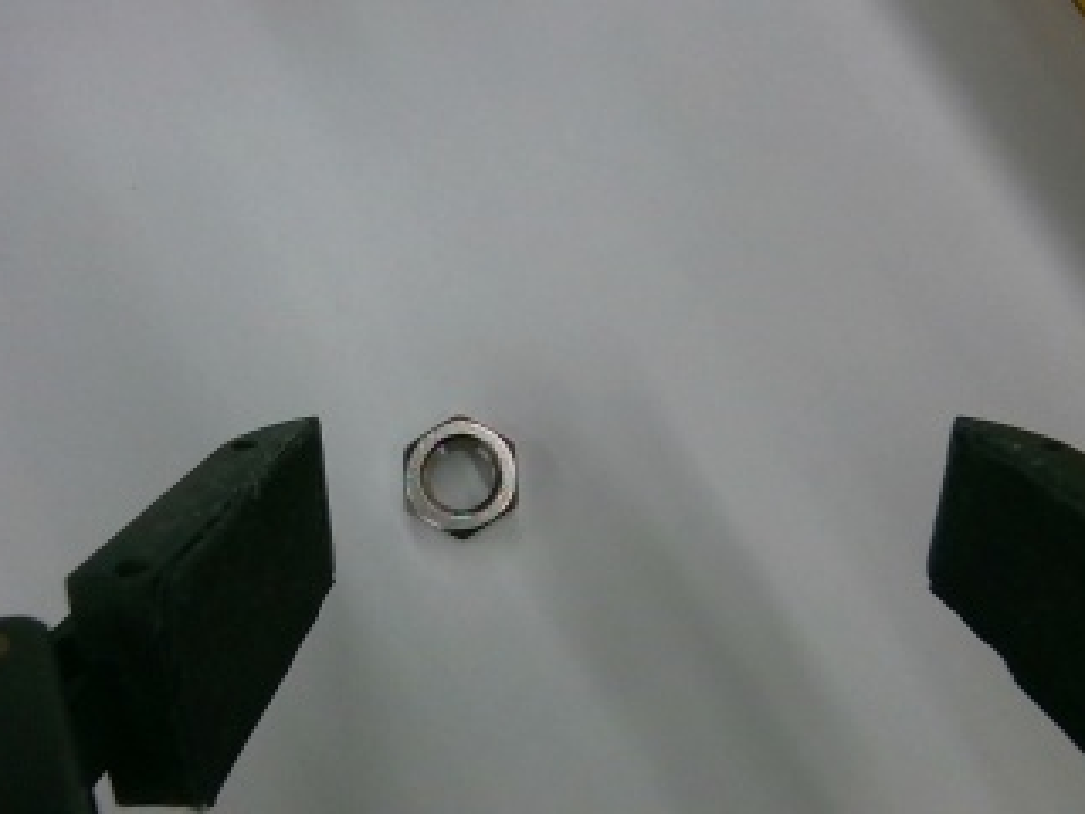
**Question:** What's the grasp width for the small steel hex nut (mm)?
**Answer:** 21 mm

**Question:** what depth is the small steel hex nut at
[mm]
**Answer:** 141 mm

